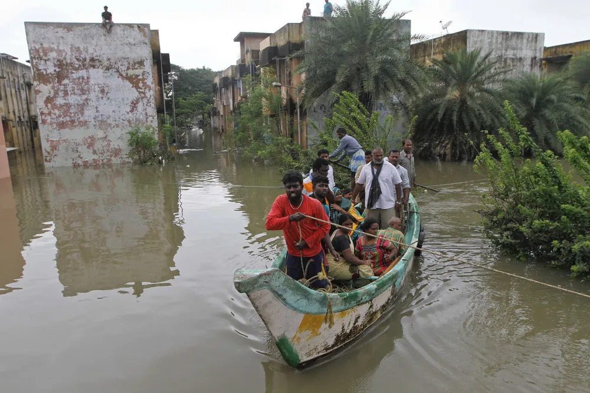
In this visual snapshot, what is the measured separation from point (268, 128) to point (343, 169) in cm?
869

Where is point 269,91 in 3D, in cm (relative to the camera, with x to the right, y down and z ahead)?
(-117, -493, 2100)

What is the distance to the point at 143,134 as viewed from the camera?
19.8 m

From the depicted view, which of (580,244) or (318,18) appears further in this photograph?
(318,18)

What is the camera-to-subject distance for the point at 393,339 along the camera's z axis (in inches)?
185

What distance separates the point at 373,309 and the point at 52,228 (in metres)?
7.59

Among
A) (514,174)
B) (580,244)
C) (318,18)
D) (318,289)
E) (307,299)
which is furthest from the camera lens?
(318,18)

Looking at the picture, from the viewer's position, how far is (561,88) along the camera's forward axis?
1875cm

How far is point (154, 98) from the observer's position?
2028cm

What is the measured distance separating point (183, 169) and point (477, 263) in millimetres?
14505

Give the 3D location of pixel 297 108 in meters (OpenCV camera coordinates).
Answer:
(0.08, -3.61, 18.45)

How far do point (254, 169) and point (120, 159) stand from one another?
650 centimetres

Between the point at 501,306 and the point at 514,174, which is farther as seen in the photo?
the point at 514,174

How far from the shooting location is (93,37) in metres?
18.9

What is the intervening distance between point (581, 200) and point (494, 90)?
556 inches

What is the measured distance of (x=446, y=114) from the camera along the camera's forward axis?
18.6 metres

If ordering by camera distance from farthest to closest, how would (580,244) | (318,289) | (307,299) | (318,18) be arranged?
1. (318,18)
2. (580,244)
3. (318,289)
4. (307,299)

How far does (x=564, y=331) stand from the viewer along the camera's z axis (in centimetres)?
475

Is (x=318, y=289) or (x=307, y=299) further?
(x=318, y=289)

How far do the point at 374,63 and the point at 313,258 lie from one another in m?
12.2

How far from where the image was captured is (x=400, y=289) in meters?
5.55

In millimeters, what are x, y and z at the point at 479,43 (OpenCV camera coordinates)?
(8273, -6883, 20172)

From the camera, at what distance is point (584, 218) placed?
5.75 metres
